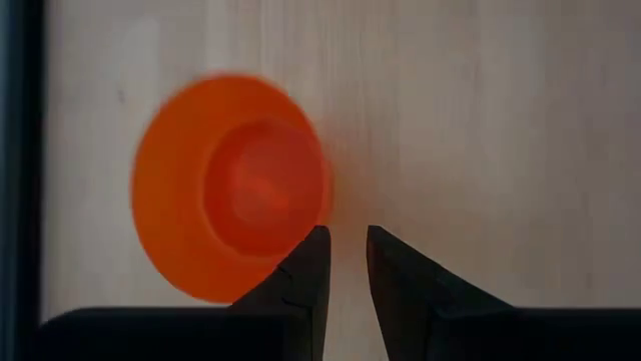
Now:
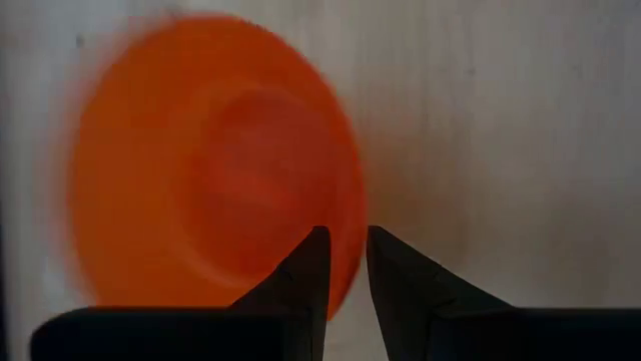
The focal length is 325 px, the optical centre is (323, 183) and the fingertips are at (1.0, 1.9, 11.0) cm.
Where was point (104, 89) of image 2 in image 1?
[152, 132]
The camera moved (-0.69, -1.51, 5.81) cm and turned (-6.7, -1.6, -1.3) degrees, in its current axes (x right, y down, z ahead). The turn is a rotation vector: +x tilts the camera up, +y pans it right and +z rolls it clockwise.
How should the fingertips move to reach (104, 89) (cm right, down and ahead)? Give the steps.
In image 1: (152, 132)
Lens distortion: small
Without the rotation = (152, 132) rotated by (6.7, 1.6, 1.3) degrees = (161, 89)
Shift in x = 161 − 104 = 57 px
Pixels from centre = 161 − 323 = -162 px
Depth = (focal length × move right − pixels from centre × move ahead) / shift = (325 × (-0.69) − (-162) × 5.81) / 57 = (-224.25 − (-941.22)) / 57 = 716.97 / 57 = 12.6 cm
Right of the camera = (x − centre x) × depth / focal length = (104 − 323) × 12.6 / 325 = -8.5 cm
Down from the camera = (y − centre y) × depth / focal length = (89 − 183) × 12.6 / 325 = -3.6 cm
From the fingertips = (right, down, depth) − fingertips = (-8.5, -3.6, 12.6) − (1.0, 1.9, 11.0) = (-9.5, -5.5, 1.6) cm
Between the fingers? no
